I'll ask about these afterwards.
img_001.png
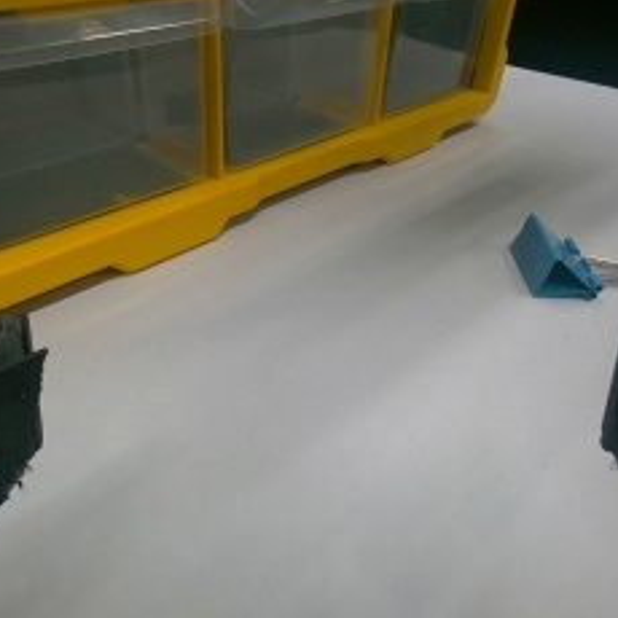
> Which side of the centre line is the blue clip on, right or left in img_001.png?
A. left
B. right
B
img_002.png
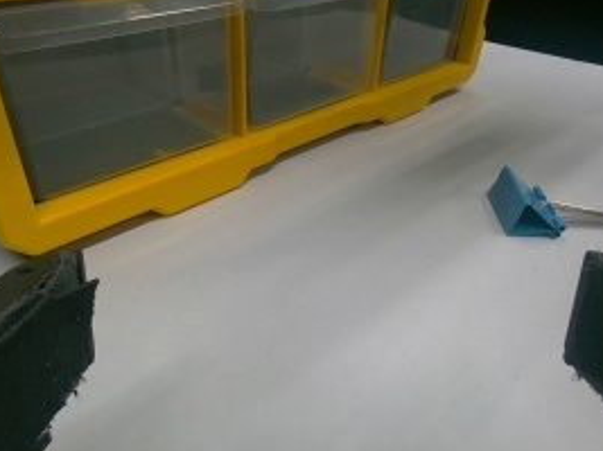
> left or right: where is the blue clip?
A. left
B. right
B
